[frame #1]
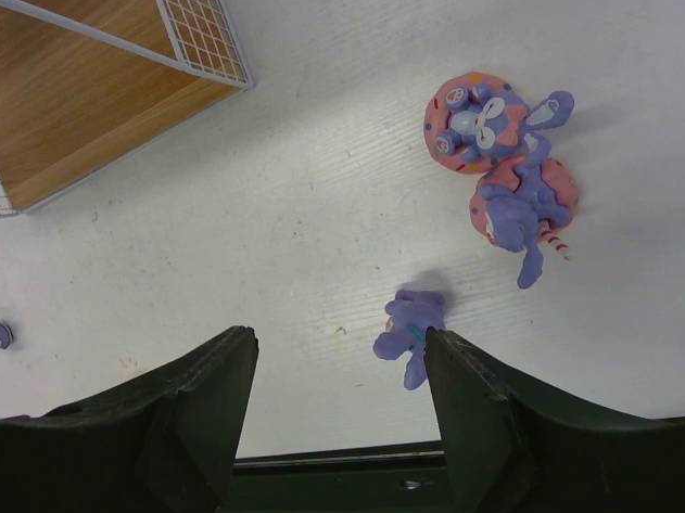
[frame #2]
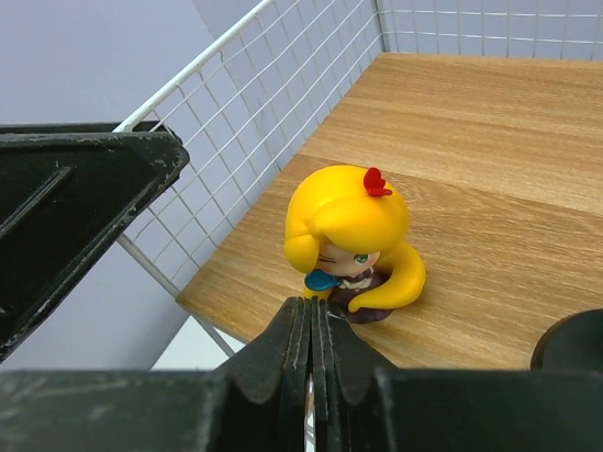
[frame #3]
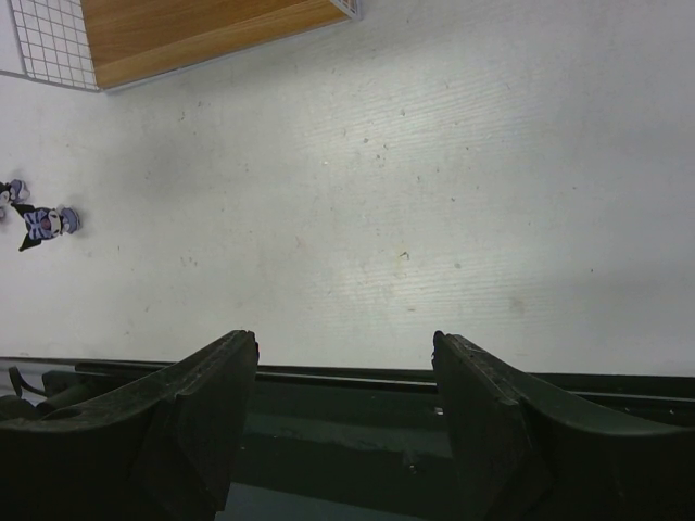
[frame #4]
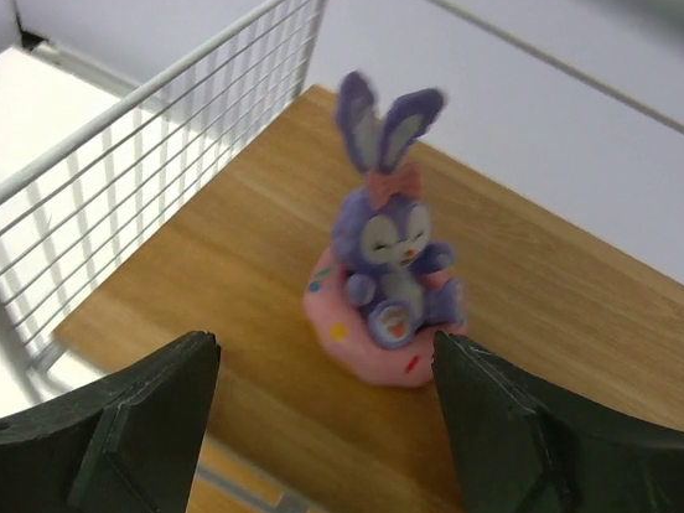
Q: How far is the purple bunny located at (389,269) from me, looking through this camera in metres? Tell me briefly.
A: 0.161 metres, roughly.
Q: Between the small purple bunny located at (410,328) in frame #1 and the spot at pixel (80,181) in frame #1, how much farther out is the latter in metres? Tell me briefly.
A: 0.139 metres farther.
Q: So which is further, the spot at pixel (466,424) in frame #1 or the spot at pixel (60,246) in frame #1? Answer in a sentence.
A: That's the spot at pixel (60,246) in frame #1.
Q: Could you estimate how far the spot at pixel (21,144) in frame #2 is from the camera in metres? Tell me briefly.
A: Somewhere near 0.126 metres.
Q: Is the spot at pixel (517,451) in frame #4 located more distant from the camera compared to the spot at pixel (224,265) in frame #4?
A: no
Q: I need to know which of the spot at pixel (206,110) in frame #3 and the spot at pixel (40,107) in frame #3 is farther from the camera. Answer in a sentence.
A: The spot at pixel (40,107) in frame #3 is more distant.
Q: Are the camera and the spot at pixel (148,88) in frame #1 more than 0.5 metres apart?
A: no
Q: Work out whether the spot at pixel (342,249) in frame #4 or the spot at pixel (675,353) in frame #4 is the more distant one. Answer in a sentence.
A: The spot at pixel (675,353) in frame #4 is the farther one.
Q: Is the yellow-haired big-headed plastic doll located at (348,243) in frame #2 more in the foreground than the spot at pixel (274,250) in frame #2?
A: yes
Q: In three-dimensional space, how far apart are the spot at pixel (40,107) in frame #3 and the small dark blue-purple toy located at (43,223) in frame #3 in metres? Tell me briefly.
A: Looks like 0.144 metres.
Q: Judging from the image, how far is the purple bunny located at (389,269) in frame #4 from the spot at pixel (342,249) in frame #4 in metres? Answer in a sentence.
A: It's about 0.017 metres.
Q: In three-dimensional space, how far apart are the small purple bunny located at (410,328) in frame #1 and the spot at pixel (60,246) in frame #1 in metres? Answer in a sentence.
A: It's about 0.373 metres.
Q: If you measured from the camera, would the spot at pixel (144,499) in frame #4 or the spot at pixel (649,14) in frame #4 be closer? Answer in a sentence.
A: That's the spot at pixel (144,499) in frame #4.
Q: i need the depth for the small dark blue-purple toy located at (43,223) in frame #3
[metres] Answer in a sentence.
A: Its depth is about 0.472 metres.
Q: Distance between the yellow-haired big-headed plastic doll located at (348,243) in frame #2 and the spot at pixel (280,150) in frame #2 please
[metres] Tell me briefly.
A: Estimated: 0.105 metres.
